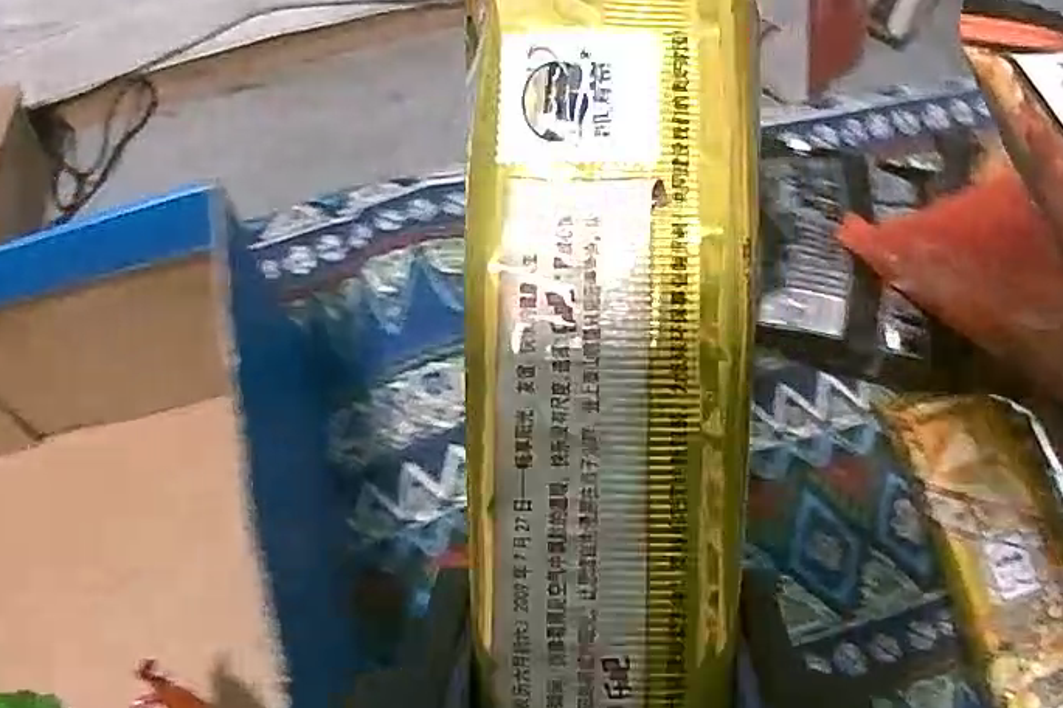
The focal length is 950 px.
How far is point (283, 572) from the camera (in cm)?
21.7
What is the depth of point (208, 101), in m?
0.929
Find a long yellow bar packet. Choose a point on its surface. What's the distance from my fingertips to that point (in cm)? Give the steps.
Where the fingertips would meet: pixel (592, 596), depth ≈ 13.1 cm
Long yellow bar packet: pixel (613, 19), depth ≈ 11.0 cm
Ahead = object depth - fingertip depth = 11.0 - 13.1 = -2.1 cm
Right of the fingertips ≈ 0.3 cm
Down from the fingertips ≈ -7.4 cm
Distance = sqrt(ahead^2 + right^2 + down^2) = sqrt((-2.1)^2 + 0.3^2 + (-7.4)^2) = 7.7 cm
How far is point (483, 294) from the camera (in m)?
0.107
